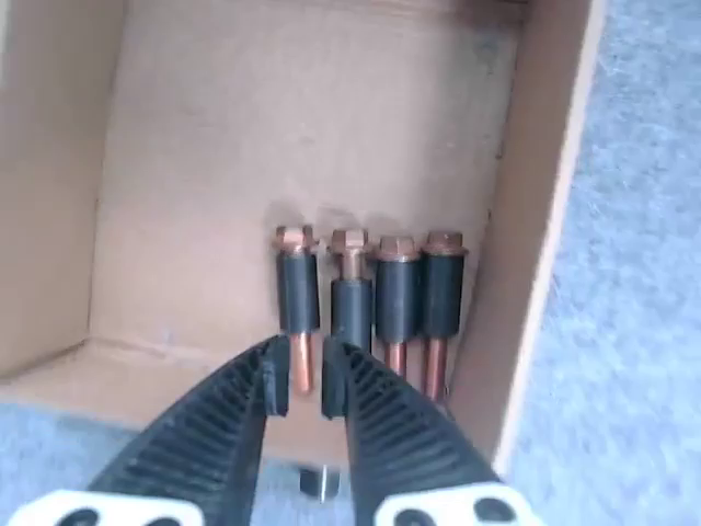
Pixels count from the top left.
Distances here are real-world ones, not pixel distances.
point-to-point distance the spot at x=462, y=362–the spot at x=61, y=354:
18 cm.
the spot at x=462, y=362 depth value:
21 cm.
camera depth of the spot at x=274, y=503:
24 cm.
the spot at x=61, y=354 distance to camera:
22 cm.
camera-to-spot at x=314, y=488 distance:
23 cm.
